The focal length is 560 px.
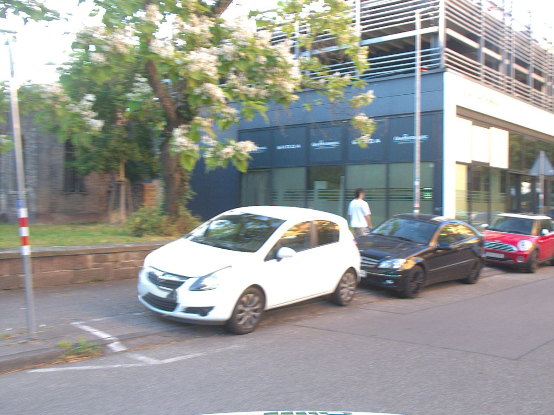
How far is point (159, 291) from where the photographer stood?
7.11 meters

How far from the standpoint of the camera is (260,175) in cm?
2675

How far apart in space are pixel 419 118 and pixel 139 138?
12.0m

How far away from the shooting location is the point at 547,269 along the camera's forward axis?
15.1 m

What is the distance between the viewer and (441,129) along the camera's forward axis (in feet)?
61.1

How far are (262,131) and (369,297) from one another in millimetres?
14142

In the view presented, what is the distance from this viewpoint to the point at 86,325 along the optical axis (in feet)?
22.6

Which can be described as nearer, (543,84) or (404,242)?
(404,242)

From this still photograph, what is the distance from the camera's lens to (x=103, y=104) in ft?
71.0

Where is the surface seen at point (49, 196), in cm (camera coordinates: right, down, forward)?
(-988, -45, 2432)

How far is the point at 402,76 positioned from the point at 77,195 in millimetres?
15234

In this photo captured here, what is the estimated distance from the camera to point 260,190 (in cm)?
2885

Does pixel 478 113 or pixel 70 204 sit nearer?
pixel 478 113

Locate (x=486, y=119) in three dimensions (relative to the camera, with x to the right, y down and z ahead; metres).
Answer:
(7.88, -3.14, 20.95)

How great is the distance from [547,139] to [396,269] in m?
19.7

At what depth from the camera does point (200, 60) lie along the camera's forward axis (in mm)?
6384

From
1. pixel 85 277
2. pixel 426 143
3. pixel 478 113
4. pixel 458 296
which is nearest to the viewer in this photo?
pixel 85 277

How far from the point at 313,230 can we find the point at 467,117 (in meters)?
13.3

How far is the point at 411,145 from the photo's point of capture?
758 inches

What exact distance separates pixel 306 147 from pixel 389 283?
40.3 ft

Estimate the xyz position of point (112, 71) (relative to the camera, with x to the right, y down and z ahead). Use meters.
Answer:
(-1.98, -1.57, 6.71)

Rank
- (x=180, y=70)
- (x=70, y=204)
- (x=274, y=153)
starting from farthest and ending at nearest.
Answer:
(x=70, y=204) → (x=274, y=153) → (x=180, y=70)
